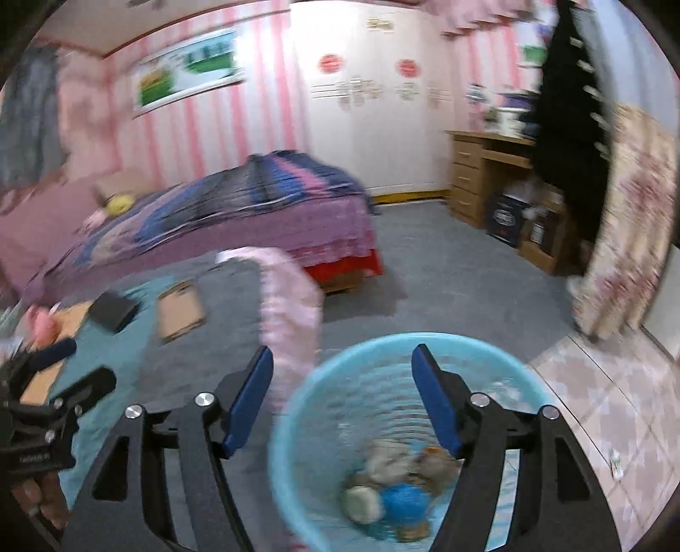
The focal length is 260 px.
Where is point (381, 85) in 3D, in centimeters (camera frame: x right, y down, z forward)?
(36.8, -175.6, 187.7)

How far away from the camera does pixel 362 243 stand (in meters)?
1.007

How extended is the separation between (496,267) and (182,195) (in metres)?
1.909

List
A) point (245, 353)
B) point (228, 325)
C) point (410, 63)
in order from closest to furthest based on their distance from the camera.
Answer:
point (245, 353)
point (228, 325)
point (410, 63)

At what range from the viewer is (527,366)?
28.47 inches

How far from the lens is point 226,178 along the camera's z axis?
1507 mm

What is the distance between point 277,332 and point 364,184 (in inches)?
86.72

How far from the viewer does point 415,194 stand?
8.066 feet

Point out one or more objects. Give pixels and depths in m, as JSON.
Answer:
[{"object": "round plastic lattice bin", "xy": [298, 408], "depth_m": 0.214}]

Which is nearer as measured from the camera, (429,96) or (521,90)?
(521,90)

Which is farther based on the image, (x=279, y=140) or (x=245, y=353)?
(x=279, y=140)

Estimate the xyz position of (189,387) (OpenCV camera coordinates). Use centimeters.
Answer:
(-16.6, 11.9, 23.4)

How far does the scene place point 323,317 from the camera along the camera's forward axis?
110.6 cm

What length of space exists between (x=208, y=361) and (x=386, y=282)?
1096 millimetres

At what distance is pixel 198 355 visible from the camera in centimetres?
27.3

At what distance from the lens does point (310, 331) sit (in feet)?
1.742

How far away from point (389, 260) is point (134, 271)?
4.287 feet

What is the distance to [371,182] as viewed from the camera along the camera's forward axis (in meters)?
2.333
